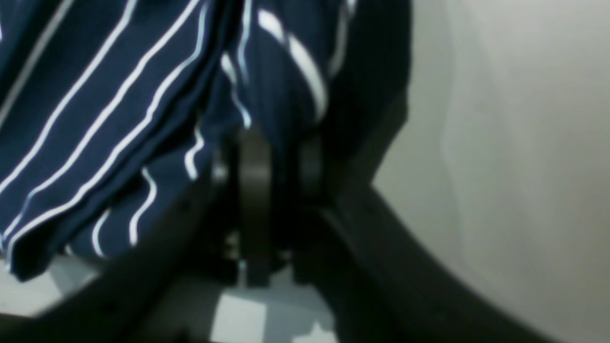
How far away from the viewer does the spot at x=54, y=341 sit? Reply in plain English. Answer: It's roughly 5.0 centimetres from the lens.
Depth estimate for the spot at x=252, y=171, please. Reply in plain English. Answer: It's about 9.1 centimetres away.
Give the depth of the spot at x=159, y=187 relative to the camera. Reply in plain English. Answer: The camera is 15.5 centimetres from the spot at x=159, y=187.
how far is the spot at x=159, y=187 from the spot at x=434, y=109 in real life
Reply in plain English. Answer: Around 10.8 centimetres, point to point.
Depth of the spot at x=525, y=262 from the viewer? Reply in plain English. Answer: I'd estimate 13.0 centimetres.
